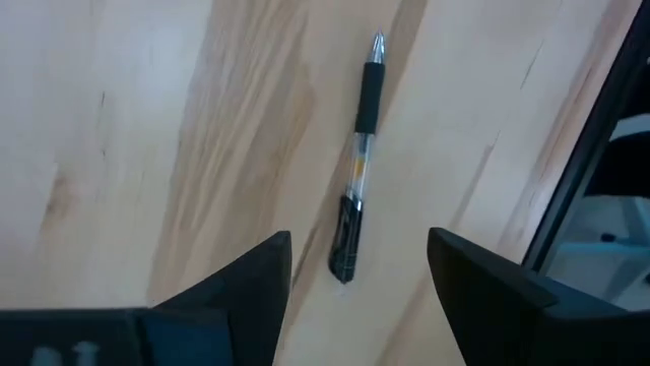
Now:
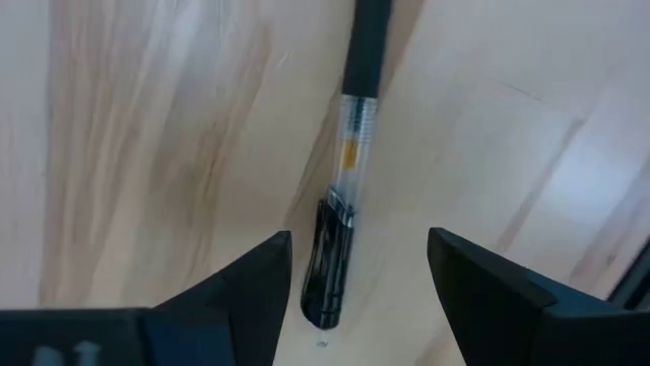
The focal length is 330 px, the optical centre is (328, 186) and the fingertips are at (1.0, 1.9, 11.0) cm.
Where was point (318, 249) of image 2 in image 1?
[340, 227]
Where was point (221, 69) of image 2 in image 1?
[285, 117]
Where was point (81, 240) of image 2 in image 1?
[187, 225]
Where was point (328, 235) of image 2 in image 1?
[348, 217]
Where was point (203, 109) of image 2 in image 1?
[272, 141]
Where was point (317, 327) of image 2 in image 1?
[339, 281]
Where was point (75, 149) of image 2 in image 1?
[191, 166]
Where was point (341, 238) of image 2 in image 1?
[355, 217]
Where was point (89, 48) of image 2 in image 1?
[209, 104]
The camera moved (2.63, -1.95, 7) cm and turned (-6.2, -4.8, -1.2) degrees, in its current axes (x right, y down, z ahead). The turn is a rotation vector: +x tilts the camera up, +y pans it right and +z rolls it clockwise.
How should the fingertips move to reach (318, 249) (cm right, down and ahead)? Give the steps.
In image 1: (340, 227)
Lens distortion: small
Without the rotation = (340, 227) rotated by (6.2, 4.8, 1.2) degrees = (367, 192)
Shift in y = 192 − 249 = -57 px
Pixels from centre = 192 − 186 = 6 px
Depth = (focal length × move down − pixels from centre × move ahead) / shift = (330 × (-1.95) − 6 × 7) / (-57) = (-643.5 − 42) / (-57) = -685.5 / (-57) = 12.0 cm
Right of the camera = (x − centre x) × depth / focal length = (318 − 328) × 12.0 / 330 = -0.4 cm
Down from the camera = (y − centre y) × depth / focal length = (249 − 186) × 12.0 / 330 = 2.3 cm
From the fingertips = (right, down, depth) − fingertips = (-0.4, 2.3, 12.0) − (1.0, 1.9, 11.0) = (-1.4, 0.4, 1.0) cm
If I closed now, would that point be between the fingertips? maybe
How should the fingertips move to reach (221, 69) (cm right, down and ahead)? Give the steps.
In image 1: (285, 117)
Lens distortion: small
Without the rotation = (285, 117) rotated by (6.2, 4.8, 1.2) degrees = (314, 79)
Shift in x = 314 − 221 = 93 px
Pixels from centre = 314 − 328 = -14 px
Depth = (focal length × move right − pixels from centre × move ahead) / shift = (330 × 2.63 − (-14) × 7) / 93 = (867.9 − (-98)) / 93 = 965.9 / 93 = 10.4 cm
Right of the camera = (x − centre x) × depth / focal length = (221 − 328) × 10.4 / 330 = -3.4 cm
Down from the camera = (y − centre y) × depth / focal length = (69 − 186) × 10.4 / 330 = -3.7 cm
From the fingertips = (right, down, depth) − fingertips = (-3.4, -3.7, 10.4) − (1.0, 1.9, 11.0) = (-4.4, -5.6, -0.6) cm
If I closed now, would that point be between the fingertips? no
